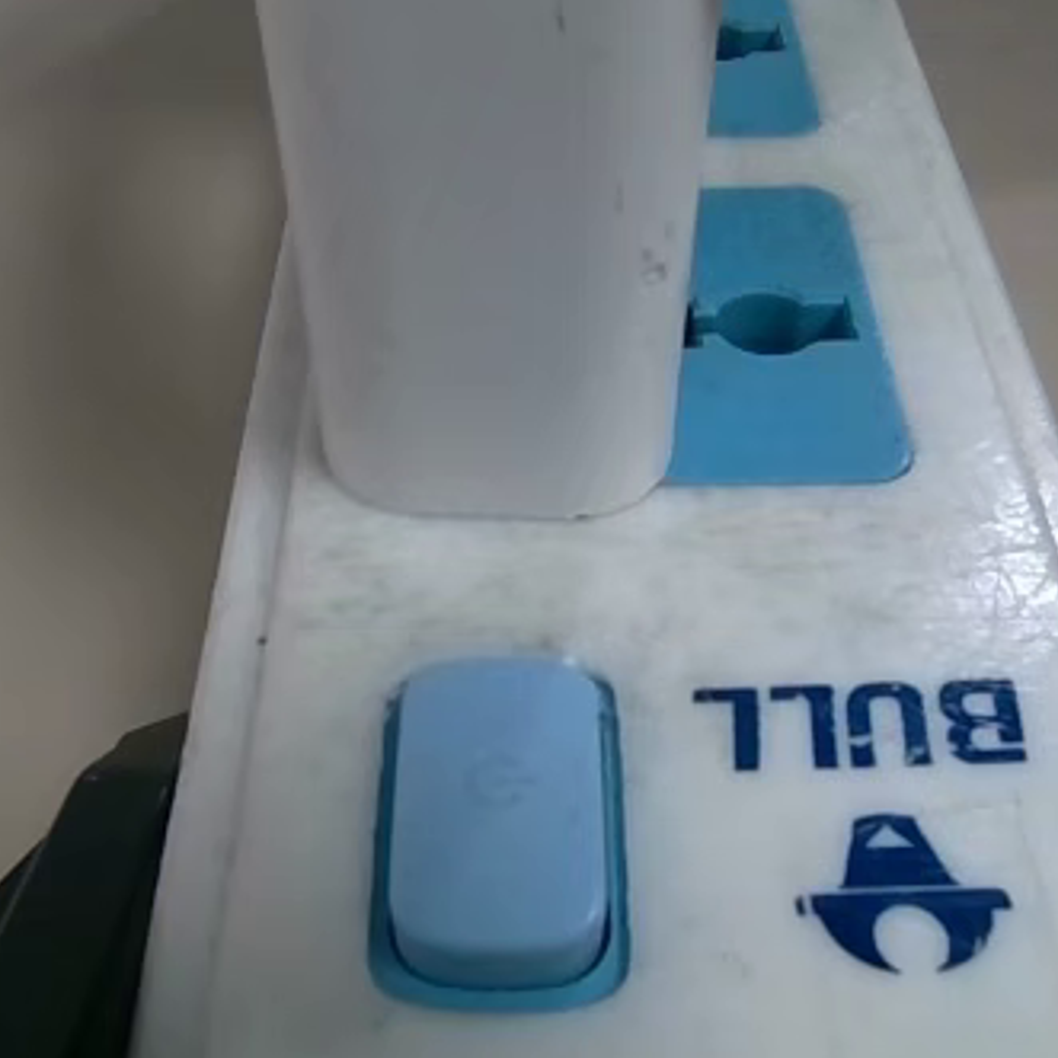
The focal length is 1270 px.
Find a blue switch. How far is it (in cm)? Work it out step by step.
Pixel: (500, 839)
Endpoints: (498, 660), (498, 1005)
Apparent size = 1005 - 660 = 345 px
True size ≈ 1.8 cm
Distance from the camera = focal length · true size / apparent size = 1270 · 1.8 / 345 = 6.6 cm
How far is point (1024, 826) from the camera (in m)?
0.067
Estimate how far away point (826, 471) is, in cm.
8.2
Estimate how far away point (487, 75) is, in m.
0.060
